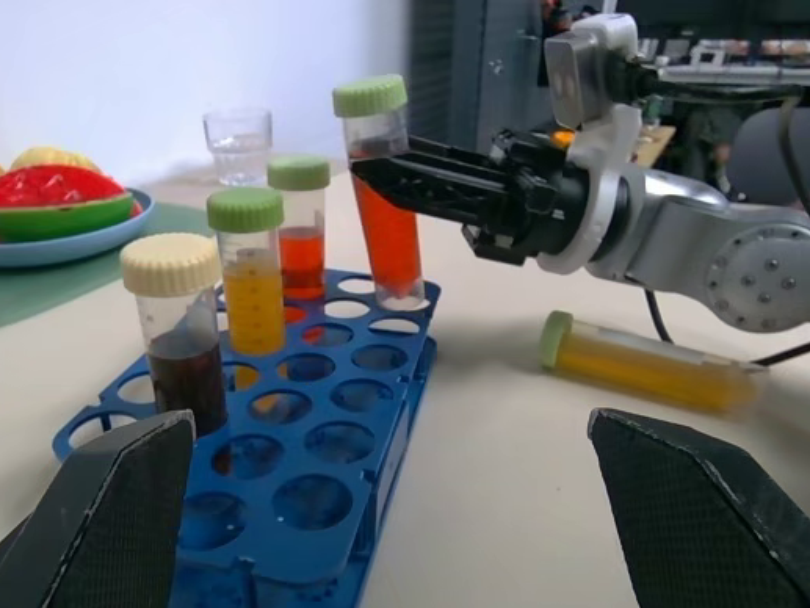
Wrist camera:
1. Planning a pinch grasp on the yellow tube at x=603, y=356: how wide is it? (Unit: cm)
Something like 3.1 cm.
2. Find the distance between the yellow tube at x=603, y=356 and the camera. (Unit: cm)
35.5 cm.
